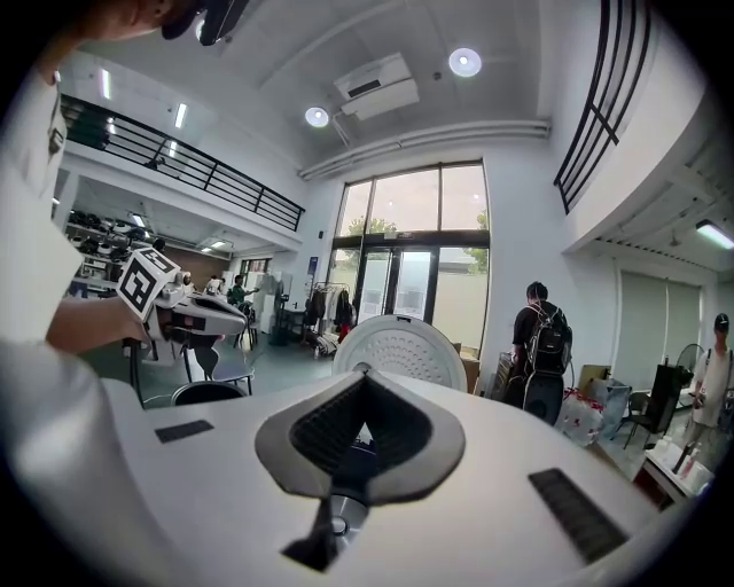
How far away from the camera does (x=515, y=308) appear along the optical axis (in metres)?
2.134

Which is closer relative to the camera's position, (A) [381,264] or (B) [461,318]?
(B) [461,318]

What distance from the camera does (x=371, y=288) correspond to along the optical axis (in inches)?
148.34

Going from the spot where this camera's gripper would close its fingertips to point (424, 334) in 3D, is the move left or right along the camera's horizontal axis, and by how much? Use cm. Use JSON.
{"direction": "right", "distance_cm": 11.2}

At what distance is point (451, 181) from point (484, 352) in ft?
11.127

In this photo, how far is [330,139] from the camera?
388.1cm

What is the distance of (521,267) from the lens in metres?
2.160

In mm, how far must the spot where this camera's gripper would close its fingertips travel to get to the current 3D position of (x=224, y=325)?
245

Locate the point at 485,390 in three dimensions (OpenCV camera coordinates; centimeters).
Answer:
(176.5, 152.6, 208.5)

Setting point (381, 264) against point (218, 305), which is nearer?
point (218, 305)

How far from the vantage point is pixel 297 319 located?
4170 mm

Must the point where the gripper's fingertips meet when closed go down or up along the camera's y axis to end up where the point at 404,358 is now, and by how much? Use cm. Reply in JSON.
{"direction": "down", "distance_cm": 8.1}

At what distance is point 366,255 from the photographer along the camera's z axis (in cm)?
397.6

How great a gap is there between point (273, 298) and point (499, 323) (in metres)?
4.914

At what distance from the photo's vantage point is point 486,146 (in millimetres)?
2592

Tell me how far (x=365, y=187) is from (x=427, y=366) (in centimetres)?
499.3

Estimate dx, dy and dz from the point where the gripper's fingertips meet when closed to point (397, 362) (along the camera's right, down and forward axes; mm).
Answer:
(65, 92, 213)

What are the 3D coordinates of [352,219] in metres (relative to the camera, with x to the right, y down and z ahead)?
(-0.382, -1.804, 4.389)

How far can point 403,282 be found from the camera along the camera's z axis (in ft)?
11.217

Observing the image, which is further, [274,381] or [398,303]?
[398,303]

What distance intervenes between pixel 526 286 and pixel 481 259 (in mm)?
902

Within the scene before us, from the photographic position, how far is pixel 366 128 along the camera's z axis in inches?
138.14

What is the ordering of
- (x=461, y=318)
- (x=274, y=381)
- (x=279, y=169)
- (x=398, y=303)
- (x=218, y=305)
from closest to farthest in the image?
(x=218, y=305) < (x=274, y=381) < (x=461, y=318) < (x=398, y=303) < (x=279, y=169)

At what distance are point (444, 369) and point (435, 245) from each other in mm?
3252

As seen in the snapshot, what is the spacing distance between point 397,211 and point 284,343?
13.133 feet

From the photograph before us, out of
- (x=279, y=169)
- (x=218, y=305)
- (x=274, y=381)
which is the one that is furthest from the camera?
(x=279, y=169)

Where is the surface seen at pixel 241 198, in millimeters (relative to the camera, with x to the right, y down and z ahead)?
(-3053, -2170, 3419)
